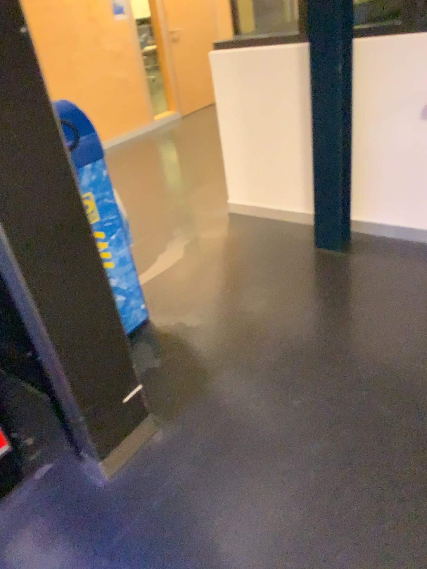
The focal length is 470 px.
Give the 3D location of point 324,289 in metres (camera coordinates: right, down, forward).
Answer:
(0.57, 0.05, 2.39)

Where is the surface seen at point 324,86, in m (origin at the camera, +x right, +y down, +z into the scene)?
(0.55, -0.94, 2.30)

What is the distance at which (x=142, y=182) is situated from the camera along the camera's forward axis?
4.28m

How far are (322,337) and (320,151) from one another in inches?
40.0

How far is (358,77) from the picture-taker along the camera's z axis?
2.44 meters

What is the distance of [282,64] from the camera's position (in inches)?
105

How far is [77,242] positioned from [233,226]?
1.98 meters

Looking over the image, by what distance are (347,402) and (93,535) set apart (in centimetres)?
97

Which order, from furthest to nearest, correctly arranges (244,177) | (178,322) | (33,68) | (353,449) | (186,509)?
(244,177), (178,322), (353,449), (186,509), (33,68)

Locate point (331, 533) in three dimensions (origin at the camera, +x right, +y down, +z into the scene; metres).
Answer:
(0.34, 0.73, 1.34)

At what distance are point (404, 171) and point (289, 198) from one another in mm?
777

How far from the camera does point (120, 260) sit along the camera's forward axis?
2.17m

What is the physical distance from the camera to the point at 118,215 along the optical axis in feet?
6.98

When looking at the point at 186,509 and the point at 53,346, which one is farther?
the point at 186,509

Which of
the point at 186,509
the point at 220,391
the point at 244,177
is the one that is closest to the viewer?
the point at 186,509

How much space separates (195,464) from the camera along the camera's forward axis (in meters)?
1.61

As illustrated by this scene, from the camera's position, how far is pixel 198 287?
2.58 m

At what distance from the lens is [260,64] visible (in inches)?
108

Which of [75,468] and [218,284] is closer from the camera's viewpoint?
[75,468]

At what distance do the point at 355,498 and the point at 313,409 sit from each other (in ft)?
1.23

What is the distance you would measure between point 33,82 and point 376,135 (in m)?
1.96

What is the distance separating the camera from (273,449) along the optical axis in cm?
162

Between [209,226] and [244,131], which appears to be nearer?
[244,131]
